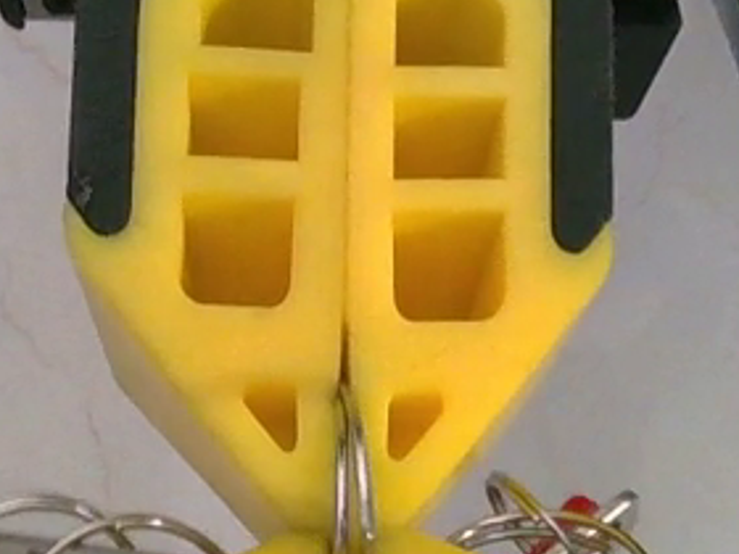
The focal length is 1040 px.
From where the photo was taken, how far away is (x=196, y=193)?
9.3 cm

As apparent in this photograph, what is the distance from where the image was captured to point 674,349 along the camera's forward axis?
0.318m

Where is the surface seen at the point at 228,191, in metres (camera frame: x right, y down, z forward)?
(-0.013, -0.008, 0.094)

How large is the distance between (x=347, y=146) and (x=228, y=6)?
0.019 metres

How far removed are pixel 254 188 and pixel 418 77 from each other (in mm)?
18

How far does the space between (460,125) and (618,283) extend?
9.64 inches

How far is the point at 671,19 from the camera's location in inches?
5.81

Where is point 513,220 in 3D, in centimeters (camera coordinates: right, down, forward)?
(1.3, -0.5, 9.6)

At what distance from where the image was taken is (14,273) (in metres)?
0.363

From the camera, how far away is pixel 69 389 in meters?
0.333

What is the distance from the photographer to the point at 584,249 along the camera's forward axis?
0.317 feet

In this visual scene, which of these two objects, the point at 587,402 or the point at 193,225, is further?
the point at 587,402

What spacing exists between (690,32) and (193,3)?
0.335 meters

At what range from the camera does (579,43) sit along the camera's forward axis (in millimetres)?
99

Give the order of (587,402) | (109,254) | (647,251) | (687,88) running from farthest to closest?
1. (687,88)
2. (647,251)
3. (587,402)
4. (109,254)

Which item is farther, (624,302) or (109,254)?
(624,302)

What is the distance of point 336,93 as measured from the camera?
9.6 centimetres

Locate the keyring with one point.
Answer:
(344, 484)
